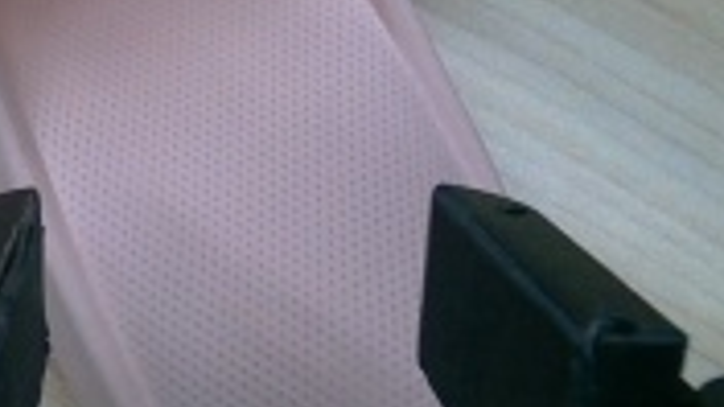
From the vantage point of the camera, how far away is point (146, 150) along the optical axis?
0.157 metres

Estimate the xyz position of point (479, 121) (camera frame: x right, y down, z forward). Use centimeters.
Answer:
(2.4, -1.8, 20.4)

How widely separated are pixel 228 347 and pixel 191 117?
0.042 m

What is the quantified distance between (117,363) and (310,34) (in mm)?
70

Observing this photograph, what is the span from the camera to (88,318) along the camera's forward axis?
0.151 meters

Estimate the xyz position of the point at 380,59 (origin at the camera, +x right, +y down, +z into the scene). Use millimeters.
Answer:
(3, -26, 169)

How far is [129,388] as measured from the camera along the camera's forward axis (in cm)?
15.0

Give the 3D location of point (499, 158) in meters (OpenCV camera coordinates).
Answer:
(0.028, -0.010, 0.204)

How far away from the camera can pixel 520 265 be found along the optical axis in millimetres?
88

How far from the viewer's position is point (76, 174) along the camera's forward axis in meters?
0.154

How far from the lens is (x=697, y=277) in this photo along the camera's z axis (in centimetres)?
20.6

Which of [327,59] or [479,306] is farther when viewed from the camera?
[327,59]

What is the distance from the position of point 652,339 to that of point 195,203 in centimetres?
9.5

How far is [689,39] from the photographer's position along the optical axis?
218 millimetres

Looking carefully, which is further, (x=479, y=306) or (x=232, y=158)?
(x=232, y=158)

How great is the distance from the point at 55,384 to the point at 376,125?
0.269 ft

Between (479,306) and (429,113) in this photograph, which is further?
(429,113)

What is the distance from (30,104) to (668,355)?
11.8cm

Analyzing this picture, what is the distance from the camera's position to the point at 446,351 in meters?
0.101

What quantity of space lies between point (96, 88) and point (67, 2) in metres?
0.021

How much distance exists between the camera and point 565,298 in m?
0.082
